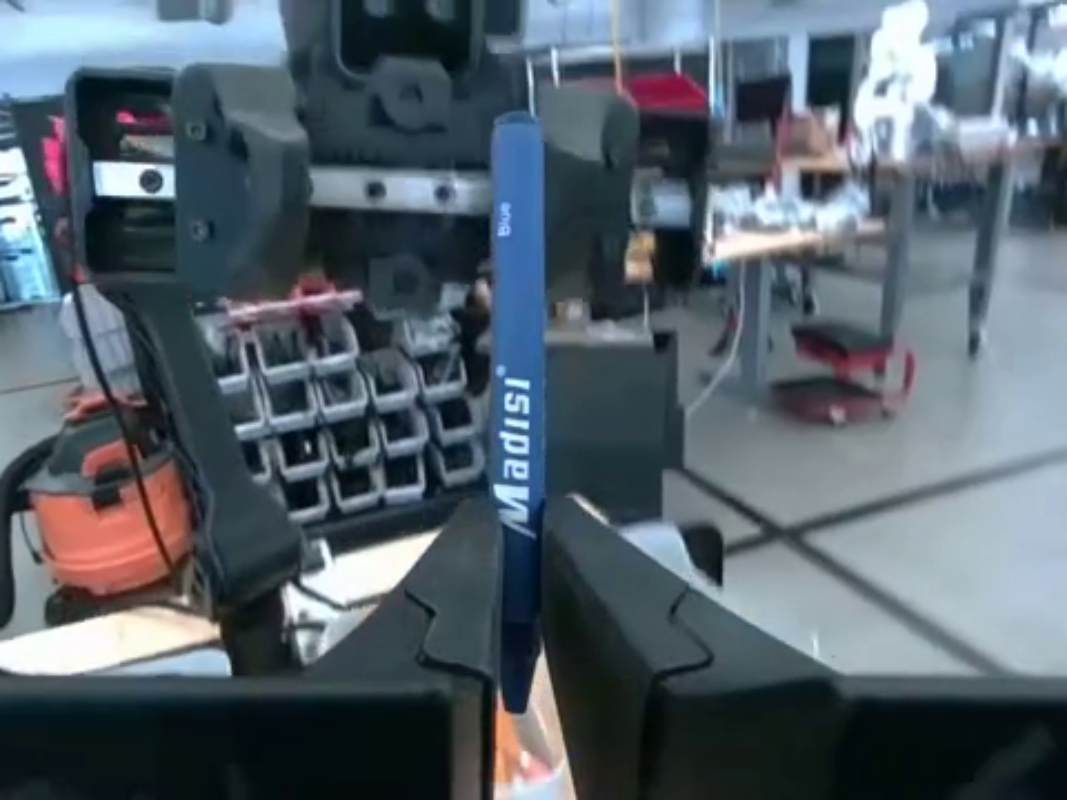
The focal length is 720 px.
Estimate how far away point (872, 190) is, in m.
3.06
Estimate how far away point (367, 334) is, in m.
2.27
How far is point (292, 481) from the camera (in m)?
2.18
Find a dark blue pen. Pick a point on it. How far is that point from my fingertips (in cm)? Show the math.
Where the fingertips would meet: at (512, 527), depth ~ 10.9 cm
Dark blue pen: at (512, 423), depth ~ 10.1 cm
Forward = object depth - fingertip depth = 10.1 - 10.9 = -0.8 cm
Right of the fingertips ~ -0.1 cm
Down from the fingertips ~ -1.6 cm
Straight-line distance = sqrt(forward**2 + right**2 + down**2) = sqrt((-0.8)**2 + (-0.1)**2 + (-1.6)**2) = 1.8 cm
